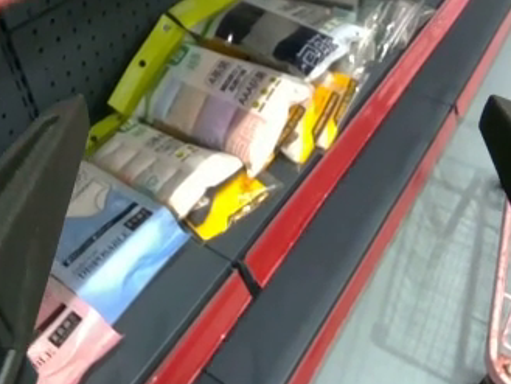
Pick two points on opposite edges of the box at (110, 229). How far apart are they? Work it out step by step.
Real size ≈ 11.4 cm
Opposite edges: (65, 283), (140, 194)
Apparent size = sqrt((140 - 65)^2 + (283 - 194)^2) = 116 px
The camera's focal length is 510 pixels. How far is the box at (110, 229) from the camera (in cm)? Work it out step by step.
Distance from the camera = focal length * real size / apparent size = 510 * 11.4 / 116 = 50.1 cm
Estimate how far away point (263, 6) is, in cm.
69.8
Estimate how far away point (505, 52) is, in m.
1.639
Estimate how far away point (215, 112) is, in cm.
61.9
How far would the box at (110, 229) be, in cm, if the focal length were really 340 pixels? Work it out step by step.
Distance from the camera = focal length * real size / apparent size = 340 * 11.4 / 116 = 33.4 cm
